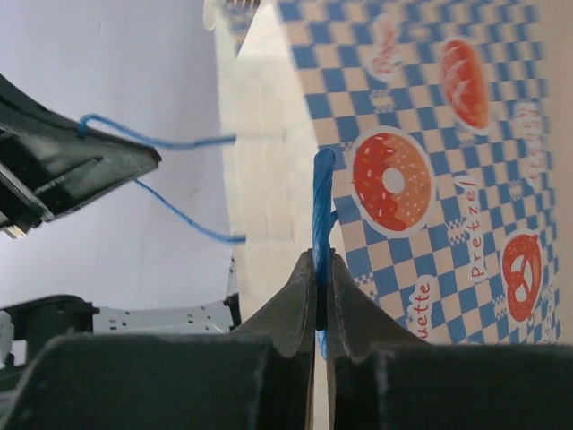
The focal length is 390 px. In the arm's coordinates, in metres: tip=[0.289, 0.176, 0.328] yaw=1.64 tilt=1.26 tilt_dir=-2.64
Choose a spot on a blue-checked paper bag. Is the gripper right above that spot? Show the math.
Blue-checked paper bag: pixel (419, 71)
Spot straight below the gripper: (390, 260)
Error right in the picture: about 0.006 m
Error up in the picture: about 0.094 m
Picture right, in the arm's axes = (cos(yaw), sin(yaw)) = (cos(1.64), sin(1.64)) = (-0.069, 0.998)
Picture up, in the arm's axes = (-sin(yaw), cos(yaw)) = (-0.998, -0.069)
Move = error right * picture right + error up * picture up = 0.006 * (-0.069, 0.998) + 0.094 * (-0.998, -0.069) = (-0.094, 0.000) m
Target = tip + move = (0.289, 0.176) + (-0.094, 0.000) = (0.195, 0.176) m
Length of the move = sqrt((-0.094)^2 + 0.000^2) = 0.094 m
Lined up (within 0.02 m)? 0.094 >= 0.02, so no
